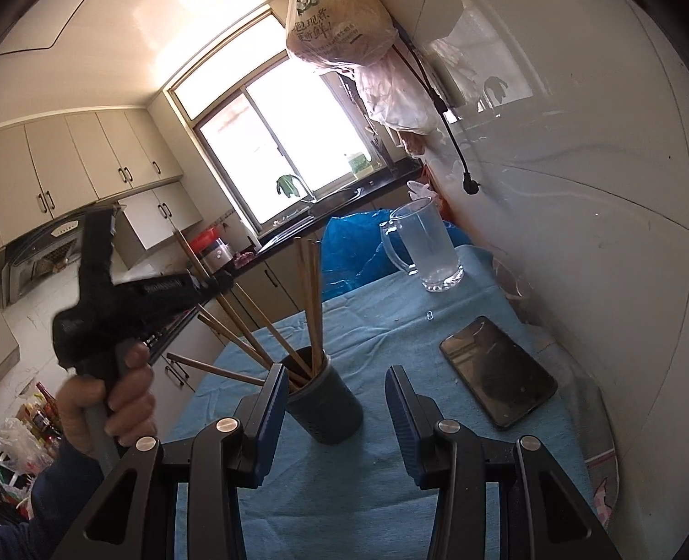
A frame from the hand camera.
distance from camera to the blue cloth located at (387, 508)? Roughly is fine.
19 centimetres.

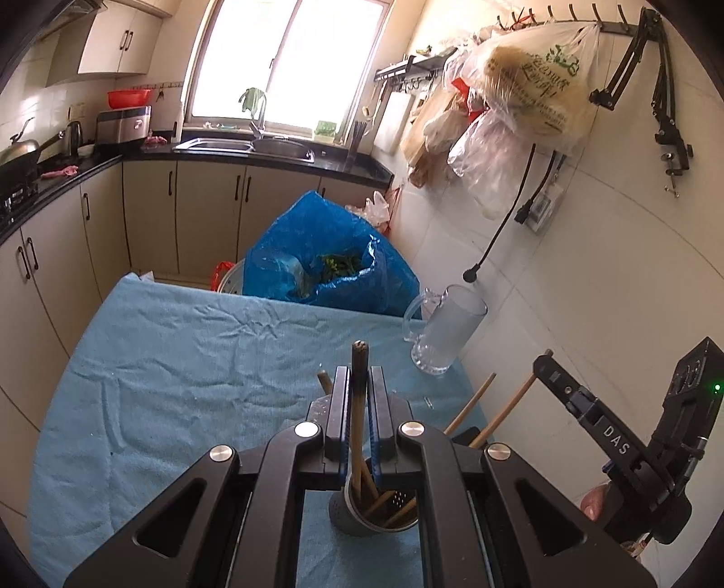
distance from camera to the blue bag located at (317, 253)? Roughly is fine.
76 centimetres.

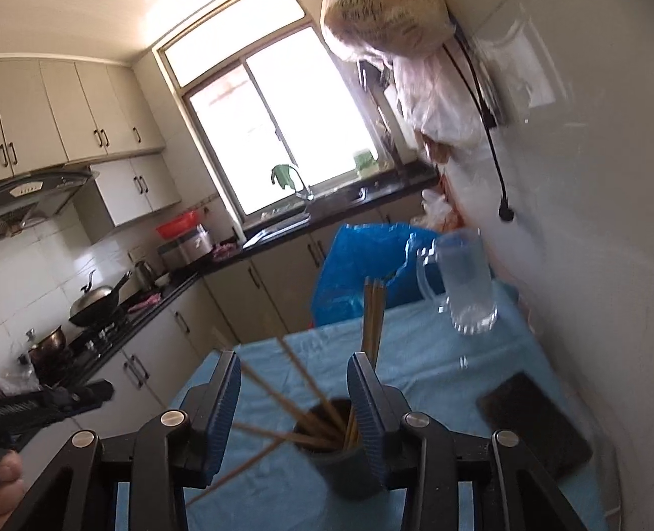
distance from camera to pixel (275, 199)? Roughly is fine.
222 centimetres.

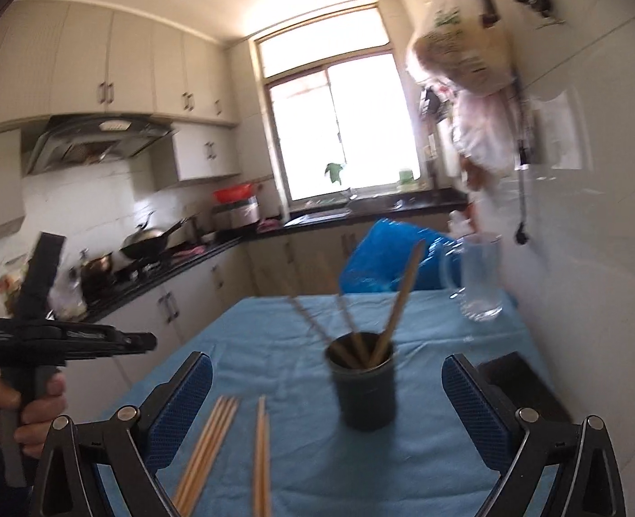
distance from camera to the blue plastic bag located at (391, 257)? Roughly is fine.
89 centimetres.

